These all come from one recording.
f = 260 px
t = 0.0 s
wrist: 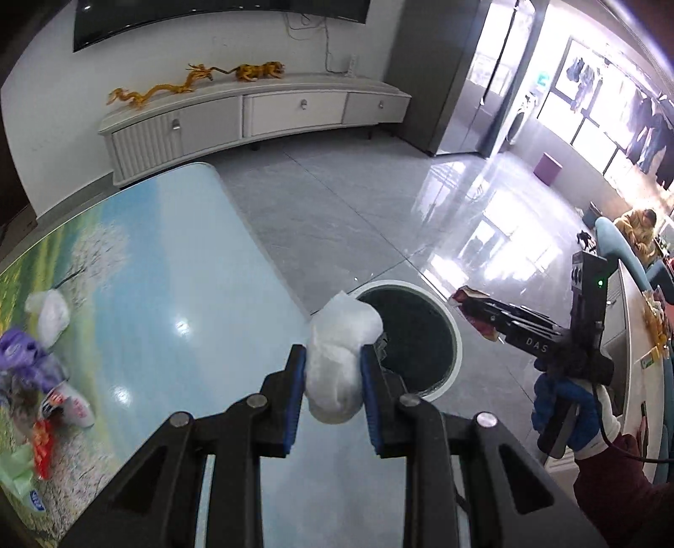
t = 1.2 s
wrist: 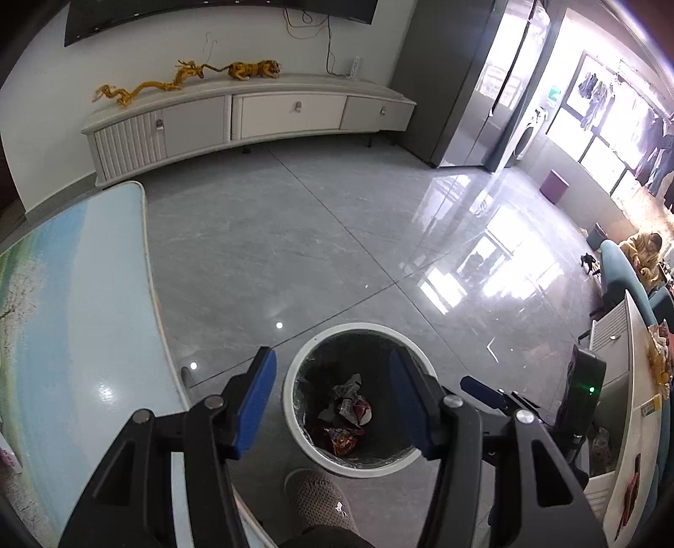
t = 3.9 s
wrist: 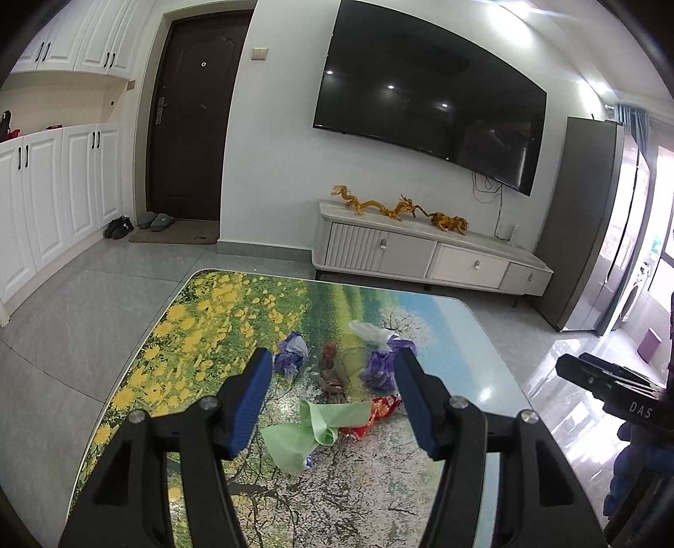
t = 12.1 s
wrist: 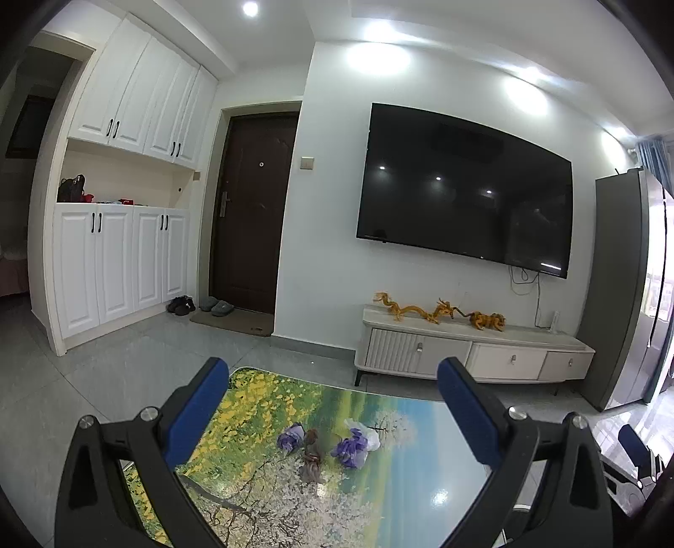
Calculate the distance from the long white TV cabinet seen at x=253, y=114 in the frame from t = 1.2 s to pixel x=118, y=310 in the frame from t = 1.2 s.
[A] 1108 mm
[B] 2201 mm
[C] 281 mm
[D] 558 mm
A
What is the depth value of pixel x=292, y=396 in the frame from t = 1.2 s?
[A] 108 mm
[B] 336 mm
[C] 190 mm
B
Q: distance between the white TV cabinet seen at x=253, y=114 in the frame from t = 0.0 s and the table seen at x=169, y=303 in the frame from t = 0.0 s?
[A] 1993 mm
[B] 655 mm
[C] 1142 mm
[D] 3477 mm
C
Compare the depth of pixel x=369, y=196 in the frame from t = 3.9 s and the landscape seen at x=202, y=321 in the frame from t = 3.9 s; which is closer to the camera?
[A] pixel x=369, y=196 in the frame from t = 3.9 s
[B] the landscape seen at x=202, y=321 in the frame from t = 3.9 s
B
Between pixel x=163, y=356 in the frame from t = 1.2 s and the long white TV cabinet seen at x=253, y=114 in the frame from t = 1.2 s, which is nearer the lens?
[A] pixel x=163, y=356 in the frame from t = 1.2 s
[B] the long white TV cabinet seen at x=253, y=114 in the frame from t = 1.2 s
A
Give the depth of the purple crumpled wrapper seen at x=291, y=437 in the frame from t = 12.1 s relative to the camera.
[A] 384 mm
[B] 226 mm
A
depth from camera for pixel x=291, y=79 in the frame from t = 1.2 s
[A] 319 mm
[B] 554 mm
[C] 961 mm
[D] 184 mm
C
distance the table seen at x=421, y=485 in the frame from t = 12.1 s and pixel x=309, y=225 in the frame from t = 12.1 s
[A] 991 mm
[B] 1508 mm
B
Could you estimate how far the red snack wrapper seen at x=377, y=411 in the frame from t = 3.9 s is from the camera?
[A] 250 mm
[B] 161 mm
A
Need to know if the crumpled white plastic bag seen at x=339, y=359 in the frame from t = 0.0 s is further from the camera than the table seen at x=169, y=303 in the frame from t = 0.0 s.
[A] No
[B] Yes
A
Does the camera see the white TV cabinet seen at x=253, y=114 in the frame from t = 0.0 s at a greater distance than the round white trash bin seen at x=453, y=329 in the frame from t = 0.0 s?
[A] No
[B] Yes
B
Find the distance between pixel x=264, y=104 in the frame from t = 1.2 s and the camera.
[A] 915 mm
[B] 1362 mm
A
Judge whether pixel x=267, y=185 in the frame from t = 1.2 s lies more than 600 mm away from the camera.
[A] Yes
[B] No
A
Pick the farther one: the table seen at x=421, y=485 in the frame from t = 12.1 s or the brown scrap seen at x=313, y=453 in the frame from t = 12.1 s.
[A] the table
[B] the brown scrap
B
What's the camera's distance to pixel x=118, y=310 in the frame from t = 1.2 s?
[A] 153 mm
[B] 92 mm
A
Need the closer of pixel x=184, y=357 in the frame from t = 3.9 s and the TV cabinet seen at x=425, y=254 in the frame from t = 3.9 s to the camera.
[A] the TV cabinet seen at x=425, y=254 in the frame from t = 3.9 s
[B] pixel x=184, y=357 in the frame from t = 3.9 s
B
